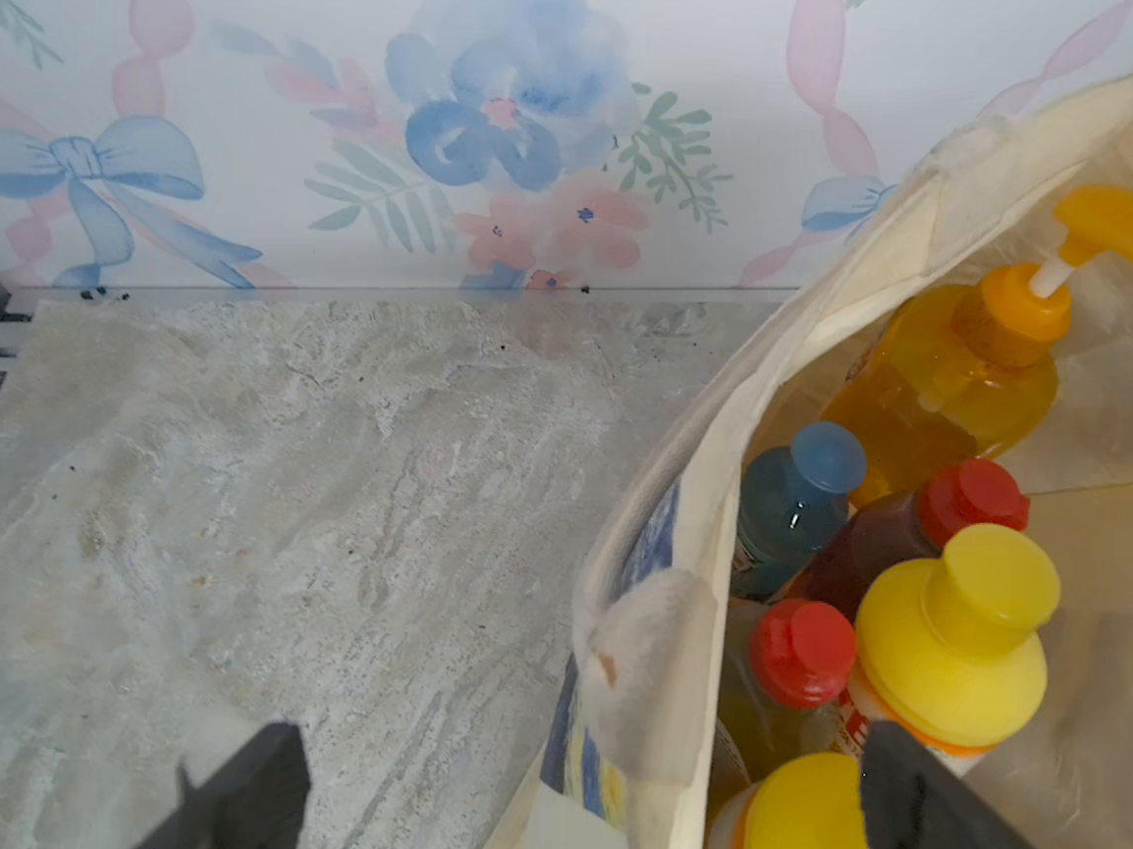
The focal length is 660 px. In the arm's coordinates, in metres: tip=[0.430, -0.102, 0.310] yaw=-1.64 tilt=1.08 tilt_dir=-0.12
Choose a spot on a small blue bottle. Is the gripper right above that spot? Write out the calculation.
Small blue bottle: at (798, 483)
Going straight down, the gripper lands at: (530, 835)
Error right in the image ≈ 0.105 m
Error up in the image ≈ 0.113 m
Image right, in the arm's axes = (cos(yaw), sin(yaw)) = (cos(-1.64), sin(-1.64)) = (-0.069, -0.998)
Image up, in the arm's axes = (-sin(yaw), cos(yaw)) = (0.998, -0.069)
Move = error right × image right + error up × image up = 0.105 × (-0.069, -0.998) + 0.113 × (0.998, -0.069) = (0.106, -0.113) m
New position = tip + move = (0.430, -0.102) + (0.106, -0.113) = (0.536, -0.215) m
Length of the move = √(0.106² + (-0.113)²) = 0.155 m
Lined up (within 0.02 m)? 0.155 ≥ 0.02, so no
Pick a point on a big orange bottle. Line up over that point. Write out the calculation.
Big orange bottle: at (948, 394)
Going straight down, the gripper lands at: (530, 835)
Error right in the image ≈ 0.164 m
Error up in the image ≈ 0.139 m
Image right, in the arm's axes = (cos(yaw), sin(yaw)) = (cos(-1.64), sin(-1.64)) = (-0.069, -0.998)
Image up, in the arm's axes = (-sin(yaw), cos(yaw)) = (0.998, -0.069)
Move = error right × image right + error up × image up = 0.164 × (-0.069, -0.998) + 0.139 × (0.998, -0.069) = (0.127, -0.173) m
New position = tip + move = (0.430, -0.102) + (0.127, -0.173) = (0.557, -0.275) m
Length of the move = √(0.127² + (-0.173)²) = 0.215 m
Lined up already (within 0.02 m)? 0.215 ≥ 0.02, so no
